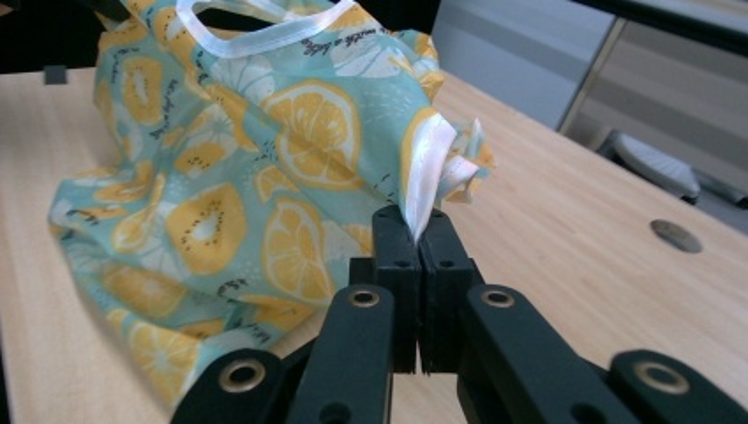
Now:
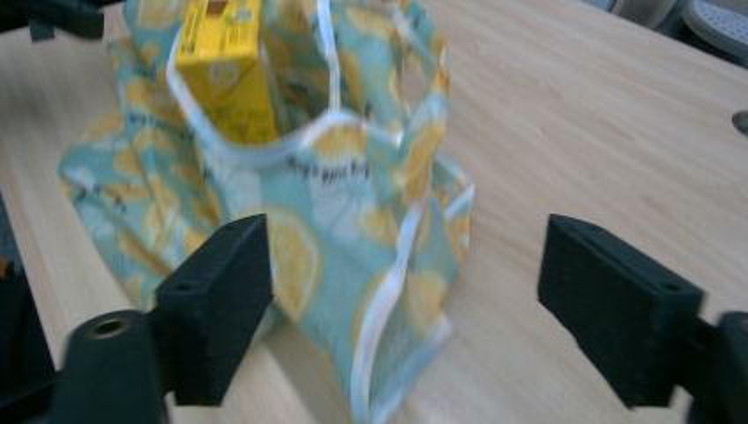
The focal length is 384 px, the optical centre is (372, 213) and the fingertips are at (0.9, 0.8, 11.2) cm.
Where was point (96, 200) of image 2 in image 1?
[81, 237]
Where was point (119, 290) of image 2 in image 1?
[95, 331]
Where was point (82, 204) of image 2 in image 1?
[68, 243]
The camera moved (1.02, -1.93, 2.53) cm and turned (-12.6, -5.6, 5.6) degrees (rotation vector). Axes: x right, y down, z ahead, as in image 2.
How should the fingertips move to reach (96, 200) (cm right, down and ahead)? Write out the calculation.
In image 1: (81, 237)
Lens distortion: small
Corrected for the turn = (81, 237) rotated by (12.6, 5.6, -5.6) degrees = (135, 178)
Shift in x = 135 − 96 = 39 px
Pixels from centre = 135 − 372 = -237 px
Depth = (focal length × move right − pixels from centre × move ahead) ÷ shift = (384 × 1.02 − (-237) × 2.53) ÷ 39 = (391.68 − (-599.61)) ÷ 39 = 991.29 ÷ 39 = 25.4 cm
Right of the camera ≈ -18.5 cm
Down from the camera ≈ -0.8 cm
Offset = (right, down, depth) − fingertips = (-18.5, -0.8, 25.4) − (0.9, 0.8, 11.2) = (-19.4, -1.6, 14.2) cm
If I closed now, would that point be between the fingertips? no
